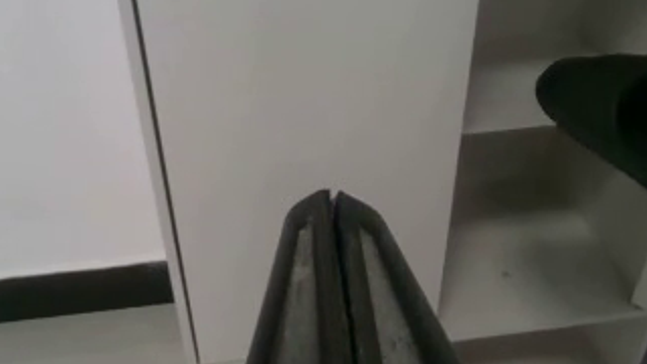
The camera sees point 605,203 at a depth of 772 mm.
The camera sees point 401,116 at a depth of 529 mm.
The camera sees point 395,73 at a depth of 509 mm.
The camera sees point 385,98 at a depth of 519 mm.
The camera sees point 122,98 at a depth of 732 mm.
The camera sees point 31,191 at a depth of 768 mm.
